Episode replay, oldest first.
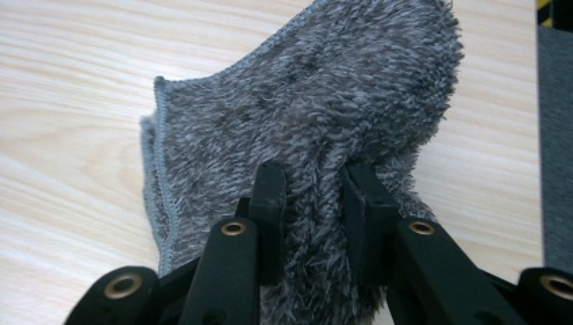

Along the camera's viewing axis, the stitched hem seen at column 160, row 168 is 15.5 cm out.
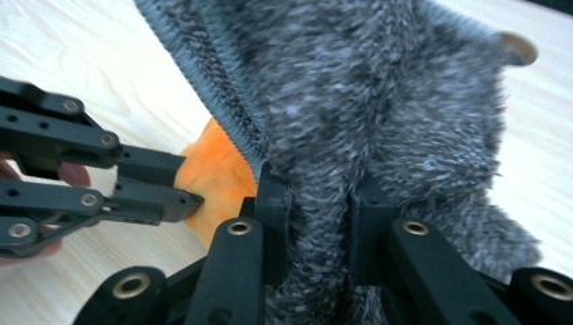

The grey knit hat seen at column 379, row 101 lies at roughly 8.0 cm from the camera.
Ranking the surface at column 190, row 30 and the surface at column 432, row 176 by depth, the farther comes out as the surface at column 432, row 176.
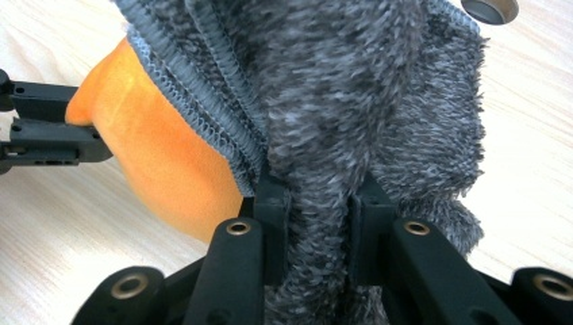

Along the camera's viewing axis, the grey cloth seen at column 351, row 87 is 7.2 cm out.
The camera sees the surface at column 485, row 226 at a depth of 19.1 cm.
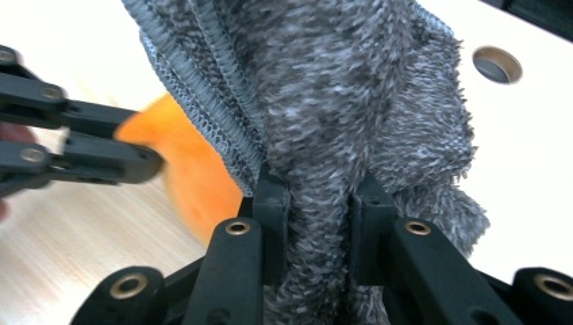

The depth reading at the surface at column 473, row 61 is 30.2 cm.
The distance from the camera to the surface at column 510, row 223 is 22.5 cm.
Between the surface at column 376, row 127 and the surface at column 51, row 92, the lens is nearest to the surface at column 376, row 127.
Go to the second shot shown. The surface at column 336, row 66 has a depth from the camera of 7.4 cm.
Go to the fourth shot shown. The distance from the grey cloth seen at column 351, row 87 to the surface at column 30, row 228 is 23.9 cm.
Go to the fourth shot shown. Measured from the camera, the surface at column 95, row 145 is 11.7 cm away.
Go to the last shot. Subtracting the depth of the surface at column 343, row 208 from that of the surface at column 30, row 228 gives 12.0 cm.
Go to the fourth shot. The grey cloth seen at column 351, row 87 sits 7.2 cm from the camera.
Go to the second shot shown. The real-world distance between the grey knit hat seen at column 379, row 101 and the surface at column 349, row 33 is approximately 2.0 cm.
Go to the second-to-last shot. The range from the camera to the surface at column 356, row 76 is 7.1 cm.
